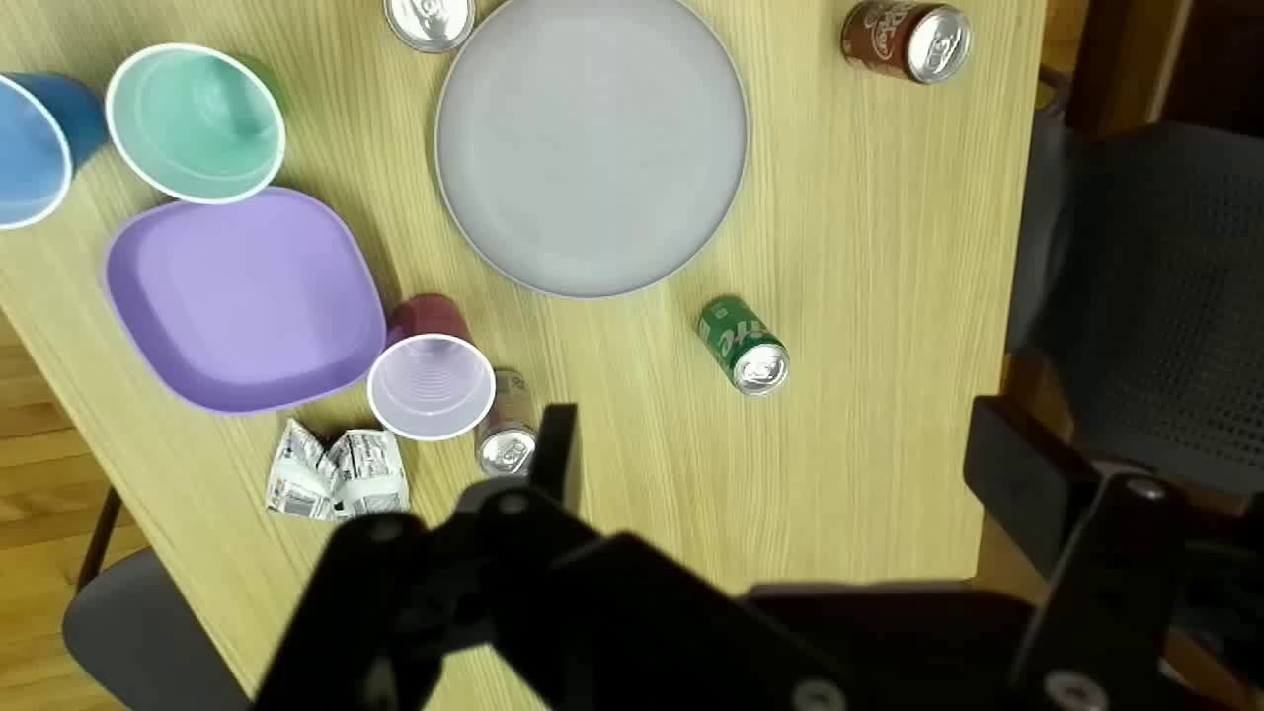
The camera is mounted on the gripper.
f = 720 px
- In the photo, is the grey round plate seen at (590,126) right or left of the purple square plate seen at (239,282)?
- right
- Moving the magenta cup seen at (432,381) horizontally to reach the purple square plate seen at (239,282): right or left?
- left
- Measured against the magenta cup seen at (432,381), does the green Sprite can seen at (748,352) sit left or right in the frame?
- right
- Based on the photo, is the green Sprite can seen at (748,352) too wide to grip with fingers that open to 0.1 m? Yes or no?
- no
- In the image, to move the magenta cup seen at (432,381) to the grey round plate seen at (590,126), is the direction down or up?
- up
- Toward the green Sprite can seen at (748,352), does the grey round plate seen at (590,126) need to move up or down in the image?
- down
